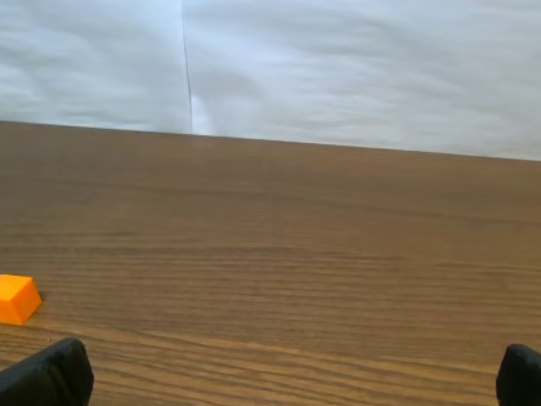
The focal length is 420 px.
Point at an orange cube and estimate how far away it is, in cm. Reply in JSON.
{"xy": [8, 300], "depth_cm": 30.9}
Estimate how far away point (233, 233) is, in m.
0.430
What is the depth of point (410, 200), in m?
0.497
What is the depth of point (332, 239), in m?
0.428
